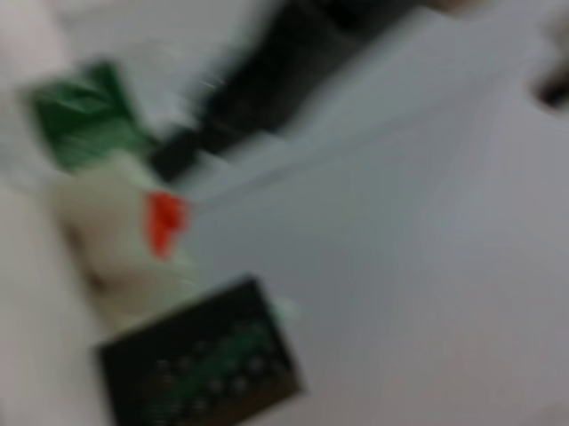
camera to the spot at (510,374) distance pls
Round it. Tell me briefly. About 0.54 m.
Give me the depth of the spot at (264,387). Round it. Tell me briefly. The spot at (264,387) sits about 0.32 m away.
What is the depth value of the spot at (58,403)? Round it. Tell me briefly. I'd estimate 0.26 m.
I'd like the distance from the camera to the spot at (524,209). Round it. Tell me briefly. Approximately 0.63 m.
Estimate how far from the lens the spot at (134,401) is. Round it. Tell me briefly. Roughly 0.32 m.
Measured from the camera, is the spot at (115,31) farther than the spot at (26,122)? Yes
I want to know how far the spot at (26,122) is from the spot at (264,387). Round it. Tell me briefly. Around 0.20 m.
